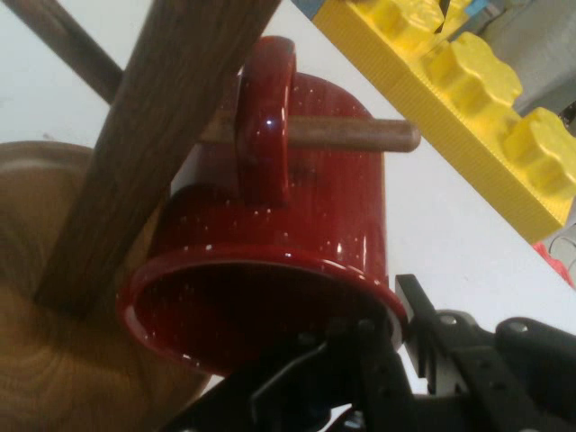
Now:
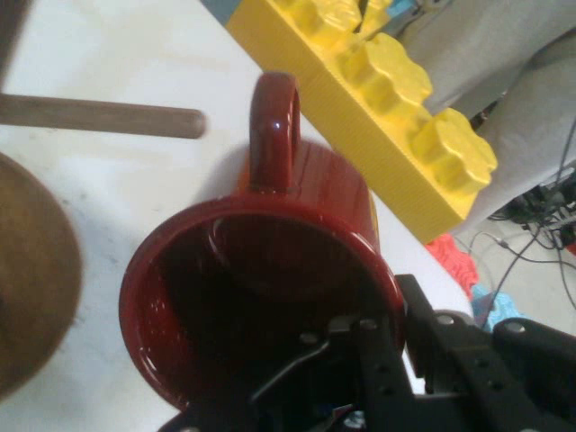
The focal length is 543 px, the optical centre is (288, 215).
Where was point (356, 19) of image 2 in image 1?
[439, 19]
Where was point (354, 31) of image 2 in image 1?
[435, 32]
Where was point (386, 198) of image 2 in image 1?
hidden
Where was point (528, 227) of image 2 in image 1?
out of view
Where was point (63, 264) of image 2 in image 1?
hidden
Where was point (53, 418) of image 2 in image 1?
out of view
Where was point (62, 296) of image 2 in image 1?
hidden
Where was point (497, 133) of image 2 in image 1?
out of view
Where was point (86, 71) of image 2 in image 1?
hidden
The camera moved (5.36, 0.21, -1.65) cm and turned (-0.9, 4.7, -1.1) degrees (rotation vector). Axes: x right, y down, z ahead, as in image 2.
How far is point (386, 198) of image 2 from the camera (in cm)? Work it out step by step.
In image 1: hidden, so can't triangulate
Depth by eye ≈ 79.7 cm
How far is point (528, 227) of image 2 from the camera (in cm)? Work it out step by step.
In image 1: out of view, so can't triangulate
Depth by eye ≈ 193.0 cm
